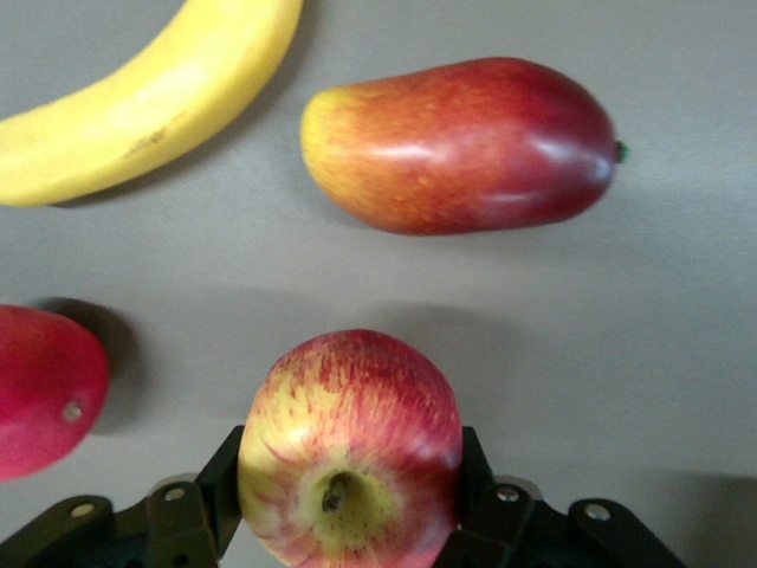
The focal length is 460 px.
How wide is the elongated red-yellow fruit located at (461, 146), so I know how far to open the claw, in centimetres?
Roughly 6.0 centimetres.
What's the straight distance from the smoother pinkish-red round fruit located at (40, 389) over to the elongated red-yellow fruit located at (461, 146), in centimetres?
About 19.3 centimetres apart.
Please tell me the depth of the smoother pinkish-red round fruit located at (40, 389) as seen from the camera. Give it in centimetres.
The depth is 18.7 centimetres.
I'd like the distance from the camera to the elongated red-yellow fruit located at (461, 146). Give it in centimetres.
I'd estimate 15.5 centimetres.
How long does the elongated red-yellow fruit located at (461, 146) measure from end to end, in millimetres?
Roughly 115 millimetres.
